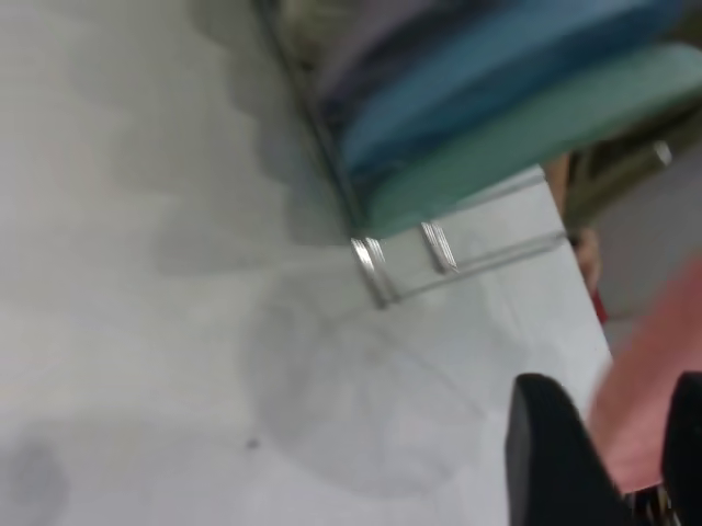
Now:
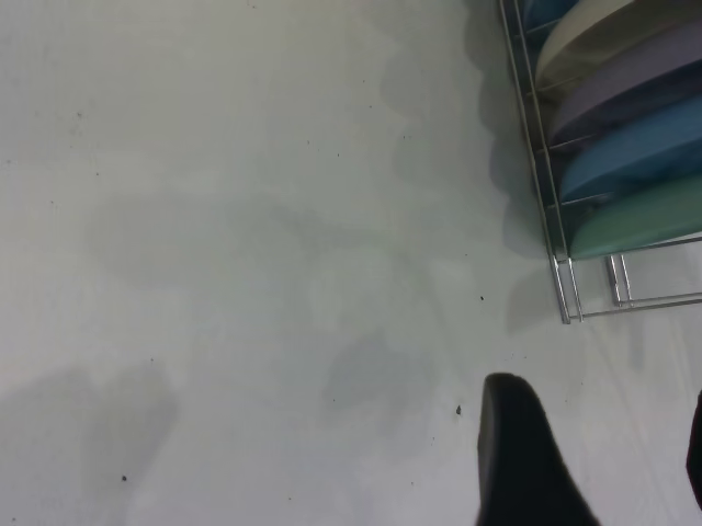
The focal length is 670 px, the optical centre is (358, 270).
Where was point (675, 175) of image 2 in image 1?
[450, 134]
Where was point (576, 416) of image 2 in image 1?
[408, 406]
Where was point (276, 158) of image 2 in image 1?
out of view
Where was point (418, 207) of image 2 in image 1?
[159, 219]
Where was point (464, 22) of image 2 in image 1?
out of view
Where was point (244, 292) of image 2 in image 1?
out of view
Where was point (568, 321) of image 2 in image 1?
[385, 306]
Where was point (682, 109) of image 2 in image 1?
[433, 60]
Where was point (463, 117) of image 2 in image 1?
[210, 104]
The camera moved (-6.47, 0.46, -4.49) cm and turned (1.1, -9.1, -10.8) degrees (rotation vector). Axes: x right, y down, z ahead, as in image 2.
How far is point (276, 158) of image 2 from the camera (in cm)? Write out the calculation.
In image 1: out of view, so can't triangulate
Estimated depth ≈ 27.8 cm
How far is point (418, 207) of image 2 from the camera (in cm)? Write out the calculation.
In image 1: (159, 219)
Lens distortion: small
With the camera's turn undone = (159, 219) rotated by (-1.1, 9.1, 10.8) degrees = (281, 208)
Shift in x = 281 − 418 = -137 px
Pixels from centre = 281 − 358 = -77 px
Depth = (focal length × move right − pixels from centre × move ahead) / shift = (670 × (-6.47) − (-77) × (-4.49)) / (-137) = (-4334.9 − 345.73) / (-137) = -4680.63 / (-137) = 34.2 cm
